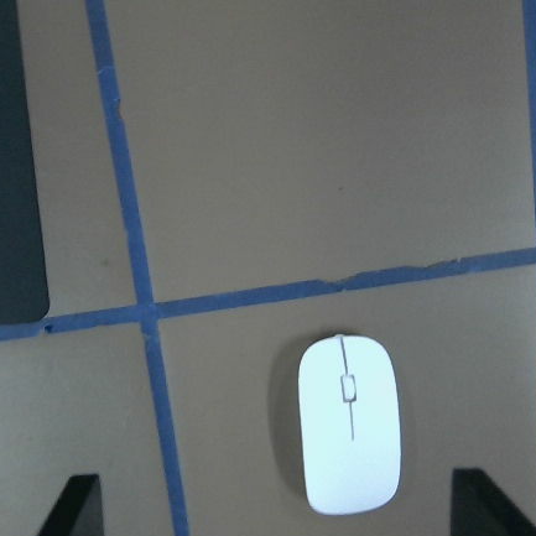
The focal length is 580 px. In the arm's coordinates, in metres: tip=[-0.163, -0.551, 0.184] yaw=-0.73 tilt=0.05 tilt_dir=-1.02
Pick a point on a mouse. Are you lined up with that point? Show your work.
Mouse: pixel (349, 422)
Where the gripper would land: (236, 336)
Offset right in the image ≈ 0.063 m
Offset up in the image ≈ -0.047 m
Image right, in the arm's axes = (cos(yaw), sin(yaw)) = (cos(-0.73), sin(-0.73)) = (0.745, -0.667)
Image up, in the arm's axes = (-sin(yaw), cos(yaw)) = (0.667, 0.745)
Move = offset right * image right + offset up * image up = 0.063 * (0.745, -0.667) + (-0.047) * (0.667, 0.745) = (0.016, -0.077) m
Goal = tip + move = (-0.163, -0.551) + (0.016, -0.077) = (-0.147, -0.628) m
Distance to move = sqrt(0.016^2 + (-0.077)^2) = 0.079 m
Lined up (within 0.02 m)? 0.079 >= 0.02, so no
